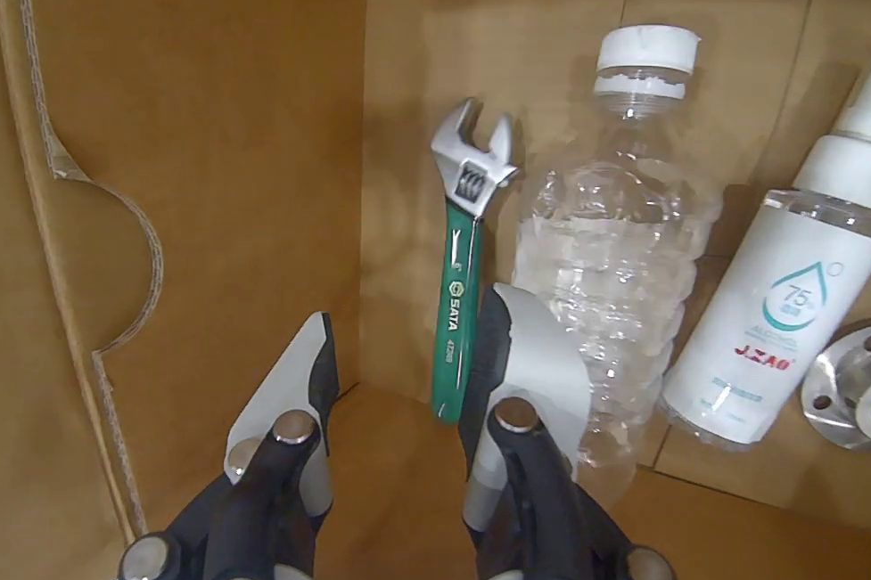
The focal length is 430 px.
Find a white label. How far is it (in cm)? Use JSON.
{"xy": [793, 279], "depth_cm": 12.9}
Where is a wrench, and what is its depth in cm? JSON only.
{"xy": [472, 174], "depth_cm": 18.7}
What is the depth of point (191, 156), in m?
0.14
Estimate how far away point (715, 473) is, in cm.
19.7
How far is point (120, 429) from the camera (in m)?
0.14
